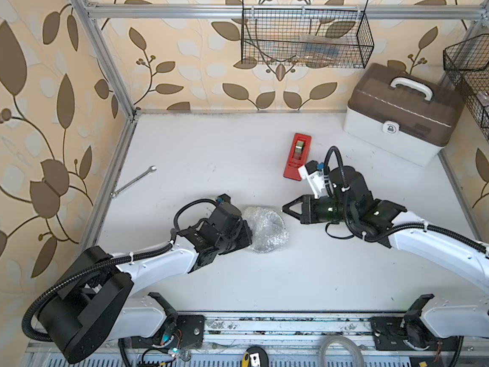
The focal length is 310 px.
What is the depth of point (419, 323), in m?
0.64
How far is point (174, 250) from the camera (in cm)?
57.9
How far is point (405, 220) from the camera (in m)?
0.58
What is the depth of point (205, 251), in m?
0.64
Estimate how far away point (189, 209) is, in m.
0.84
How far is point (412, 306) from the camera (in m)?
0.69
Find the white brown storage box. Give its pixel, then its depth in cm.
(411, 119), 92.7 cm
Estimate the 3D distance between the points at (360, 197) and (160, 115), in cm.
86.4
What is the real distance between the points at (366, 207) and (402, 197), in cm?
41.3
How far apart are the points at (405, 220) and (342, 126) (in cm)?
60.9
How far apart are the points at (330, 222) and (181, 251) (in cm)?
32.6
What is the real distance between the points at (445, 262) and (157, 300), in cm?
55.8
